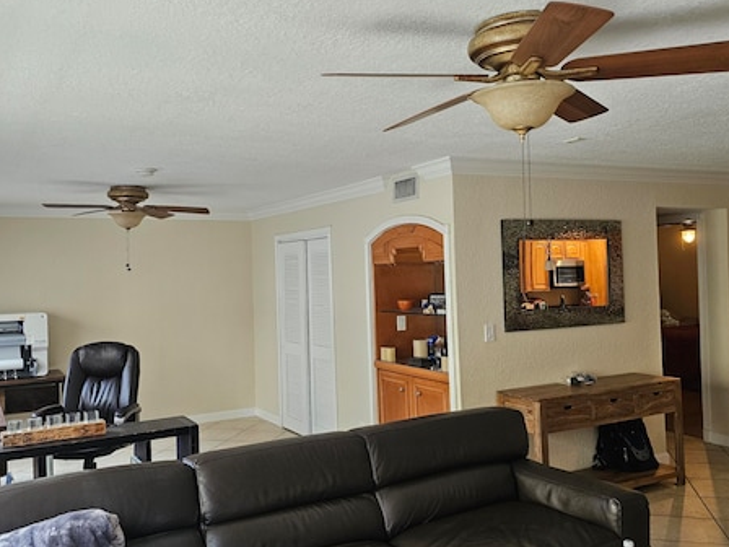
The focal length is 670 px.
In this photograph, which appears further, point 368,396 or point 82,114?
point 368,396

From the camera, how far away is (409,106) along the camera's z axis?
3.11 meters

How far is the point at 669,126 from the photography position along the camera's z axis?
12.4 feet

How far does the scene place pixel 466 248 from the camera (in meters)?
4.73

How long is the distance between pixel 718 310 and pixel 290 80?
16.1ft

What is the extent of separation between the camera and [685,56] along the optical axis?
6.06ft

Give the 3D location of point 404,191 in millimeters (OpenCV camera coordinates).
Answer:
(296, -624, 5121)

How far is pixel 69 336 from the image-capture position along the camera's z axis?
22.0 feet

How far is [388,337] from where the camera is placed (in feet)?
18.5

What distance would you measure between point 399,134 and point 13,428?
99.9 inches

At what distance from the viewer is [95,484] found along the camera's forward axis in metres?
2.44

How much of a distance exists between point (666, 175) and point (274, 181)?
3174mm

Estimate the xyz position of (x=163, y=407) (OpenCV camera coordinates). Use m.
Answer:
(-2.18, 1.46, 7.21)

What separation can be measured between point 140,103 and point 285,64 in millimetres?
815

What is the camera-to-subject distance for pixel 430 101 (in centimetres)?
304

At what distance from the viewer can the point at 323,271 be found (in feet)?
20.9

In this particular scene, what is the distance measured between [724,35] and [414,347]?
3515 mm

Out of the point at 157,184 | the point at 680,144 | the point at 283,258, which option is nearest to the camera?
the point at 680,144

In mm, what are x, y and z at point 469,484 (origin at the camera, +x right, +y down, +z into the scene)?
(493, 998, 3243)

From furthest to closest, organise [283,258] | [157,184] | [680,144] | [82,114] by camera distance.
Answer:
[283,258] > [157,184] > [680,144] > [82,114]

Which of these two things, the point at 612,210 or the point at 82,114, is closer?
the point at 82,114

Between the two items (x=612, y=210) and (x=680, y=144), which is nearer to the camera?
(x=680, y=144)

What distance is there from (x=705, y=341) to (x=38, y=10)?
5952 millimetres
